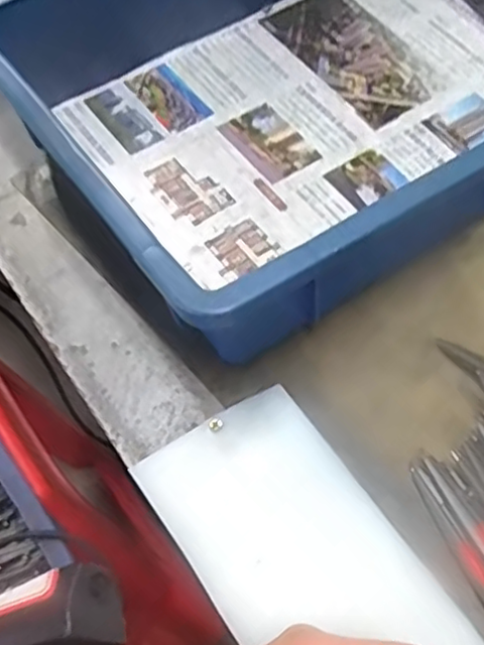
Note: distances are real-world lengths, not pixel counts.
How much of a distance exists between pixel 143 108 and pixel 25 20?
0.272ft

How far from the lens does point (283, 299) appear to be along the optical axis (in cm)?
33.8

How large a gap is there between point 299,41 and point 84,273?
0.251m

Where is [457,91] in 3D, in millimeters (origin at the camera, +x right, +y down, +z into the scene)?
(160, -166, 495)

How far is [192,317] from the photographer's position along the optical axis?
0.322 m

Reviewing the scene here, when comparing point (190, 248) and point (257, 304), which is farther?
point (190, 248)

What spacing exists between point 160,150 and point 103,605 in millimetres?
331

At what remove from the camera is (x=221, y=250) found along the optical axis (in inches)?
17.01

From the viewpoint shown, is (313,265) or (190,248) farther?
(190,248)

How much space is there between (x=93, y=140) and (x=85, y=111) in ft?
0.105

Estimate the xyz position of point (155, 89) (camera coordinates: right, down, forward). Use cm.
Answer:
(-5.6, -16.2, 52.5)

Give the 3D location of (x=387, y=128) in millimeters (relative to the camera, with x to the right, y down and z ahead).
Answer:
(105, -132, 477)

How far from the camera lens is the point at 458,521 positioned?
305 millimetres

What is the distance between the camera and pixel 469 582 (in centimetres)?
28.9

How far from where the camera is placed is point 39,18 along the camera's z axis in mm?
485

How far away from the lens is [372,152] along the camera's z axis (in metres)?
0.467

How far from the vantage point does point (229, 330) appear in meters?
0.334

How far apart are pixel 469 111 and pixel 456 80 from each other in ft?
0.107

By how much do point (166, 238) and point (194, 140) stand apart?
91mm

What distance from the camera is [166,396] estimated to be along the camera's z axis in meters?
0.382
